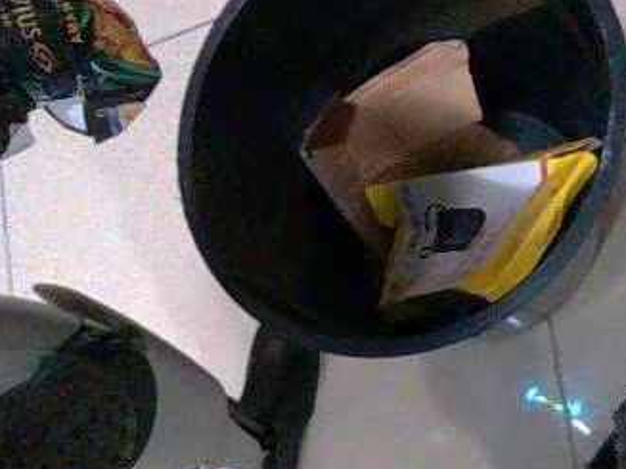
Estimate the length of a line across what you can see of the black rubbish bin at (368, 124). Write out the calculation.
Real size ≈ 25.4 cm
Edge pixels: (182, 124), (625, 124)
Size in pixels = 625 − 182 = 443 px
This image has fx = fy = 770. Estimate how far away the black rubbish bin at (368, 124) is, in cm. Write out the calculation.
Distance = focal length × real size / size in pixels = 770 × 25.4 / 443 = 44.1 cm
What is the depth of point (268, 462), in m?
0.658
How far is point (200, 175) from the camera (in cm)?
47.0
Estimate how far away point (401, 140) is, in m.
0.573
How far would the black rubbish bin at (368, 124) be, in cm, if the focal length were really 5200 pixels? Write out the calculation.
Distance = focal length × real size / size in pixels = 5200 × 25.4 / 443 = 298.1 cm
